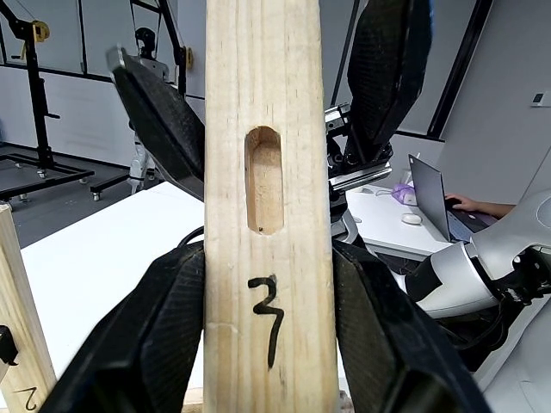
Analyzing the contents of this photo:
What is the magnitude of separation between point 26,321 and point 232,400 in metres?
0.234

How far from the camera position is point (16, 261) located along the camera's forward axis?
8.07 inches

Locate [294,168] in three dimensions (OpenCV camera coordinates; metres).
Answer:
(0.006, -0.018, 0.084)

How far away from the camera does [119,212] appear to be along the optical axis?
0.683 metres

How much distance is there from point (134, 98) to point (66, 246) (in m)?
0.599

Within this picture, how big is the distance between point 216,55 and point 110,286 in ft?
1.572

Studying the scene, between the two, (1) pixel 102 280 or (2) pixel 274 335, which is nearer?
(2) pixel 274 335

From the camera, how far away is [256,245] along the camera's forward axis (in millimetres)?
80

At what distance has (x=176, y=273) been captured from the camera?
68 mm

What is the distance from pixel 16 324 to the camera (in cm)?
20.7

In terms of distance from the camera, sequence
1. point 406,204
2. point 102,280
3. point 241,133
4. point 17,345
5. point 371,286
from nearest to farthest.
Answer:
point 371,286 → point 241,133 → point 17,345 → point 102,280 → point 406,204

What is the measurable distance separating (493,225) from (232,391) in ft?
1.038

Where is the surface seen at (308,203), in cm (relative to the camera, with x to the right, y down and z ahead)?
(1.0, -0.7, 8.2)

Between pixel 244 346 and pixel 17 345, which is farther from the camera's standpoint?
pixel 17 345

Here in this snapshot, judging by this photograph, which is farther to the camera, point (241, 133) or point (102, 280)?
point (102, 280)

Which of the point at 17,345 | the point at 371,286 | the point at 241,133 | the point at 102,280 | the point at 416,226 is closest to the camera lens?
the point at 371,286

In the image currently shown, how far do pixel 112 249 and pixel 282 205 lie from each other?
0.577 m

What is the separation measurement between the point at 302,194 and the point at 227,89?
0.146 ft

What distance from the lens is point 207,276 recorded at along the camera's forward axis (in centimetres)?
8.1

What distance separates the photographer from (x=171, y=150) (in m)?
0.090

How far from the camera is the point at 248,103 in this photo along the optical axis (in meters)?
0.087

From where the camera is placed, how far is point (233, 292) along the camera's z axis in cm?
7.9

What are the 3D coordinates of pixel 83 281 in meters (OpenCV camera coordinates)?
(-0.332, 0.098, 0.455)
